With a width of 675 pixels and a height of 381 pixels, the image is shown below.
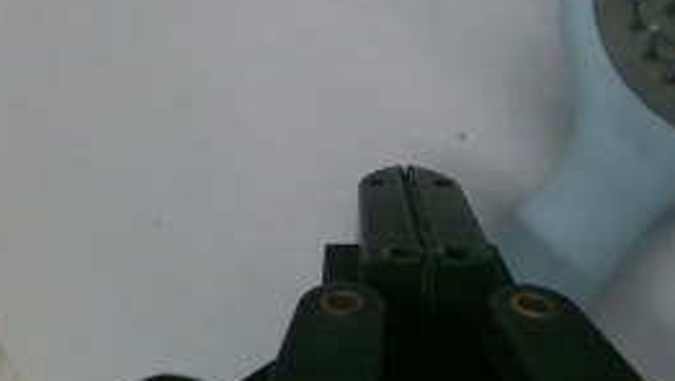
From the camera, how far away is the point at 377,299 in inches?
2.78

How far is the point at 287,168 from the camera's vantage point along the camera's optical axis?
0.137 metres

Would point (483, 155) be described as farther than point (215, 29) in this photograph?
No

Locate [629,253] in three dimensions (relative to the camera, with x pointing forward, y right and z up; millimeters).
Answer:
(114, 60, -13)

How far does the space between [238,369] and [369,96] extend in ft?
0.234

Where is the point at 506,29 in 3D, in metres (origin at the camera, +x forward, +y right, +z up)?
(0.130, 0.040, 0.038)

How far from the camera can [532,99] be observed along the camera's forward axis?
126 millimetres

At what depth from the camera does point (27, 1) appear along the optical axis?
16.9 centimetres

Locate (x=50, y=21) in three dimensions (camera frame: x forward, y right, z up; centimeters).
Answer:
(16.5, -8.5, 5.0)

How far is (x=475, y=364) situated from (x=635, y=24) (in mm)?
78

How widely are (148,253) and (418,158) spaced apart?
0.072 metres

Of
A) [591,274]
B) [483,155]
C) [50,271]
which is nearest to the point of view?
[591,274]

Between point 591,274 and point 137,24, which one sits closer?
point 591,274

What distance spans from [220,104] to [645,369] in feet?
0.373

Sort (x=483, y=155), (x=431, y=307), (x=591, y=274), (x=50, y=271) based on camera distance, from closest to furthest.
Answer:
(x=431, y=307)
(x=591, y=274)
(x=483, y=155)
(x=50, y=271)

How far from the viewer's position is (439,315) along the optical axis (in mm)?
74

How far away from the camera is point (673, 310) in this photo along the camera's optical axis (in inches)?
4.36

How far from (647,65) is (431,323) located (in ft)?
0.241

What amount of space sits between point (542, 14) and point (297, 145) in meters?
0.066

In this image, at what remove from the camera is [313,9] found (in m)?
0.144

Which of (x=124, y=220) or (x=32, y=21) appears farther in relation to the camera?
(x=32, y=21)

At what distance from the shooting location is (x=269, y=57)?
144 millimetres

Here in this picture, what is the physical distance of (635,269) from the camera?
114 millimetres
